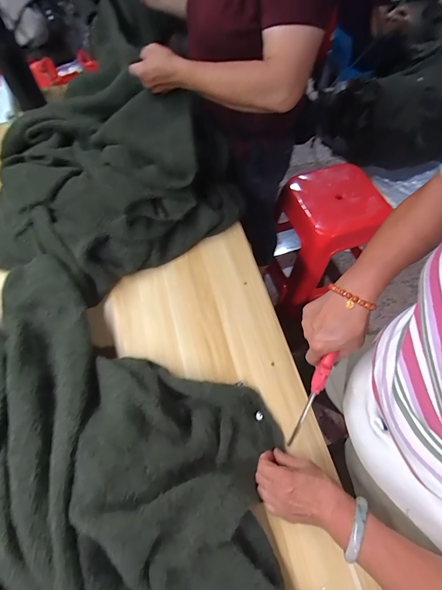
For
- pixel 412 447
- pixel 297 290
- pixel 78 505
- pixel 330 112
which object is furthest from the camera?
pixel 330 112

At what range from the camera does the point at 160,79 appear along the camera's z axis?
22.89 inches

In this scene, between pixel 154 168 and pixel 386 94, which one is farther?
pixel 386 94

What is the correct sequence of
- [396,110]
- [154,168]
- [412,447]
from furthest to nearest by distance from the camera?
1. [396,110]
2. [154,168]
3. [412,447]

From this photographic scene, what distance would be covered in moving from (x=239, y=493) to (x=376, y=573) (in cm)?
16.7

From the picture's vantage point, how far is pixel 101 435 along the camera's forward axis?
0.407 meters

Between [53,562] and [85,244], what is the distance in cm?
46.9

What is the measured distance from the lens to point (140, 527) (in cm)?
36.3

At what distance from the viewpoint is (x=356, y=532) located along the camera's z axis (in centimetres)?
35.6

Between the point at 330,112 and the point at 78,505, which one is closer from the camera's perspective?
the point at 78,505

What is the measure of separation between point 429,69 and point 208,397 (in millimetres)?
2140

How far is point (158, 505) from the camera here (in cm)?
38.5

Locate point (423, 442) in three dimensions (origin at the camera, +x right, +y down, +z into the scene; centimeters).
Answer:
(19.7, 14.3, 30.2)

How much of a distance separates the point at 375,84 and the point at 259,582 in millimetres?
2156

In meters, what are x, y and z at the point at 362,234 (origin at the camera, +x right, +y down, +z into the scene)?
(0.463, -0.196, 1.009)

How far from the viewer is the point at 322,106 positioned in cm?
171.0

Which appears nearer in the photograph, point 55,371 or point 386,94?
point 55,371

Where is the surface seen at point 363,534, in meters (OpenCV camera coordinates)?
(0.164, 0.274, 0.354)

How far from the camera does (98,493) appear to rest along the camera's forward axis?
1.230 feet

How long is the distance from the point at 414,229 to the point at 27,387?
1.862 feet

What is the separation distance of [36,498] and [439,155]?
224.0 centimetres

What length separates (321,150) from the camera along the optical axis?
1.804 meters

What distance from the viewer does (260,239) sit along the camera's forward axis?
1.057 metres
